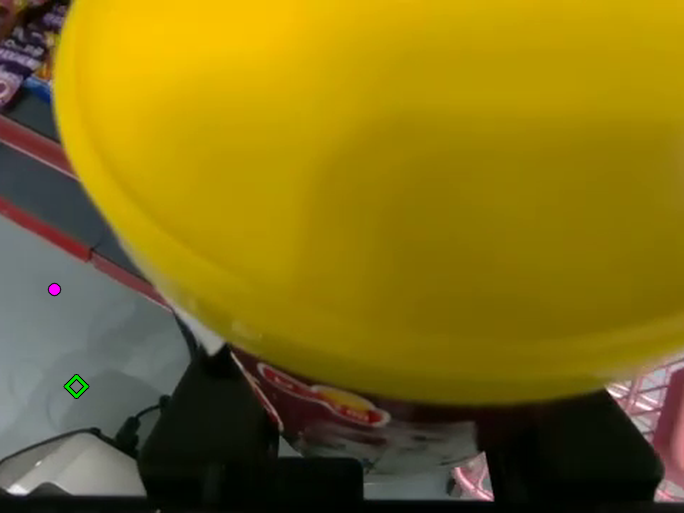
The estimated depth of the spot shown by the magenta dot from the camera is 110 cm.
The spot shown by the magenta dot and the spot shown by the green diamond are 24 cm apart.
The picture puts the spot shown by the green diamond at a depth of 102 cm.
